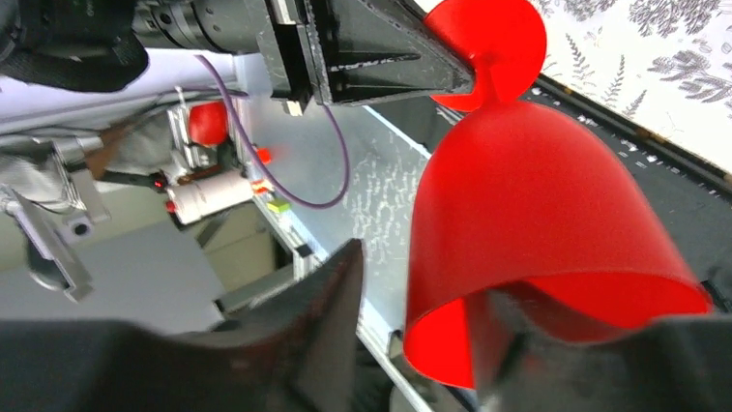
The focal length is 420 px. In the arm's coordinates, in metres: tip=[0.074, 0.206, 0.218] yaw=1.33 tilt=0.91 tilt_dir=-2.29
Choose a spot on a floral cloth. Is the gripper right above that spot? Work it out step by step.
Floral cloth: at (685, 32)
Where the gripper would land: (658, 113)
Error right in the picture ≈ 0.002 m
Error up in the picture ≈ 0.051 m
Picture right, in the arm's axes = (cos(yaw), sin(yaw)) = (cos(1.33), sin(1.33)) = (0.238, 0.971)
Picture up, in the arm's axes = (-sin(yaw), cos(yaw)) = (-0.971, 0.238)
Move = error right * picture right + error up * picture up = 0.002 * (0.238, 0.971) + 0.051 * (-0.971, 0.238) = (-0.049, 0.014) m
Goal = tip + move = (0.074, 0.206) + (-0.049, 0.014) = (0.025, 0.220) m
Distance to move = sqrt((-0.049)^2 + 0.014^2) = 0.051 m
Lined up (within 0.02 m)? 0.051 >= 0.02, so no
